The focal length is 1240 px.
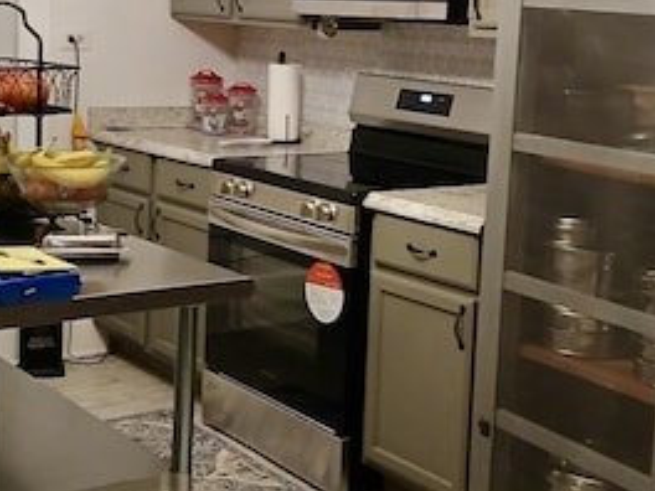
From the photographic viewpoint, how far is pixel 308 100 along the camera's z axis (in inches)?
198

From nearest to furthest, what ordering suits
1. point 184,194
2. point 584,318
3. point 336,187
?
point 584,318 → point 336,187 → point 184,194

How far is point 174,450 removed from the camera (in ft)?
8.48

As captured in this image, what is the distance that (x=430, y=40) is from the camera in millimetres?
4421

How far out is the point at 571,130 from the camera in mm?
2967

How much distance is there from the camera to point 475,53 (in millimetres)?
4252

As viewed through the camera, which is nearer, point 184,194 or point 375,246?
point 375,246

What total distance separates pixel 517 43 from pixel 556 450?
39.2 inches

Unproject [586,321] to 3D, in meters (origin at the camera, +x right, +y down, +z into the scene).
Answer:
(0.63, 0.18, 3.04)

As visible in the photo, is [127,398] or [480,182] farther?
[127,398]

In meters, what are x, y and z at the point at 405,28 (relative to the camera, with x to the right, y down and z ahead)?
(0.29, -0.79, 4.51)

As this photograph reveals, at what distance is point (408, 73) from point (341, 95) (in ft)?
1.43

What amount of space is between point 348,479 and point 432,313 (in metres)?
0.65

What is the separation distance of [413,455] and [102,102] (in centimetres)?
231

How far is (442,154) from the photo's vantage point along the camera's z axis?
159 inches

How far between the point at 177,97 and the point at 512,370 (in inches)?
102

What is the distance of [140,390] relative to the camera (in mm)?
4762

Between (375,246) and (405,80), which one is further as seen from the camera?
(405,80)

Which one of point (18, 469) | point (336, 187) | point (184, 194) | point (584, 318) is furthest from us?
point (184, 194)

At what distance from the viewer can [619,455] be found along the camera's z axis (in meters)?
2.92

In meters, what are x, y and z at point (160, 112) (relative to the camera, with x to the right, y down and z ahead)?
(-0.71, -0.57, 5.25)

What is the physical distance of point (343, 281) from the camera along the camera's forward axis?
3.64 metres

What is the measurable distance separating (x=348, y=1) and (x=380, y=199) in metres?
0.90
